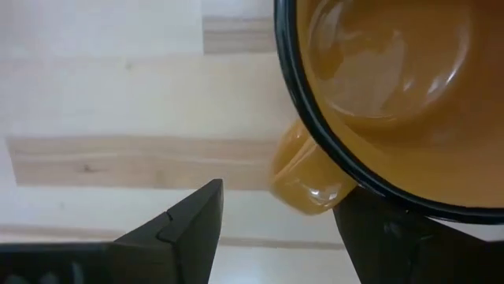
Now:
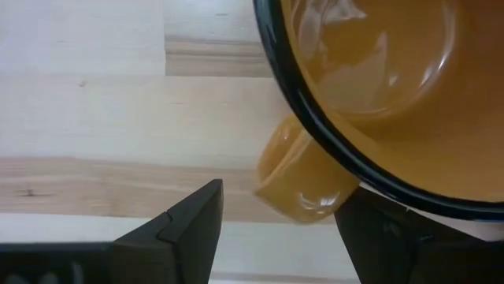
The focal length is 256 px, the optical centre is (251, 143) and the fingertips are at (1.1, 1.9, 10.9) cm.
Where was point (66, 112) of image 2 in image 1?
[115, 92]
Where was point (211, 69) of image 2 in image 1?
[245, 45]
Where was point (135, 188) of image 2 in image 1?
[178, 162]
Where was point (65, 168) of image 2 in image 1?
[116, 145]
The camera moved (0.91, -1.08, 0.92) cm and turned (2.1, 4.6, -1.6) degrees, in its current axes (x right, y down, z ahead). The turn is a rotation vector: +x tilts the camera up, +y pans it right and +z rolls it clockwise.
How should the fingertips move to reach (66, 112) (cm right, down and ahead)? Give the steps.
Same point in image 1: (115, 92)
Lens distortion: small
Corrected for the turn = (115, 92) rotated by (-2.1, -4.6, 1.6) degrees = (90, 95)
Shift in x = 90 - 66 = 24 px
Pixels from centre = 90 - 251 = -161 px
Depth = (focal length * move right - pixels from centre * move ahead) / shift = (256 * 0.91 - (-161) * 0.92) / 24 = (232.96 - (-148.12)) / 24 = 381.08 / 24 = 15.9 cm
Right of the camera = (x - centre x) * depth / focal length = (66 - 251) * 15.9 / 256 = -11.5 cm
Down from the camera = (y - centre y) * depth / focal length = (112 - 143) * 15.9 / 256 = -1.9 cm
From the fingertips = (right, down, depth) - fingertips = (-11.5, -1.9, 15.9) - (1.1, 1.9, 10.9) = (-12.6, -3.8, 5.0) cm
Between the fingers? no
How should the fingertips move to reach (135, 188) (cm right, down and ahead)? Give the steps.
Same point in image 1: (178, 162)
Lens distortion: small
Corrected for the turn = (178, 162) rotated by (-2.1, -4.6, 1.6) degrees = (154, 170)
Shift in x = 154 - 135 = 19 px
Pixels from centre = 154 - 251 = -97 px
Depth = (focal length * move right - pixels from centre * move ahead) / shift = (256 * 0.91 - (-97) * 0.92) / 19 = (232.96 - (-89.24)) / 19 = 322.2 / 19 = 17.0 cm
Right of the camera = (x - centre x) * depth / focal length = (135 - 251) * 17.0 / 256 = -7.7 cm
Down from the camera = (y - centre y) * depth / focal length = (188 - 143) * 17.0 / 256 = 3.0 cm
From the fingertips = (right, down, depth) - fingertips = (-7.7, 3.0, 17.0) - (1.1, 1.9, 10.9) = (-8.8, 1.1, 6.1) cm
Between the fingers? no
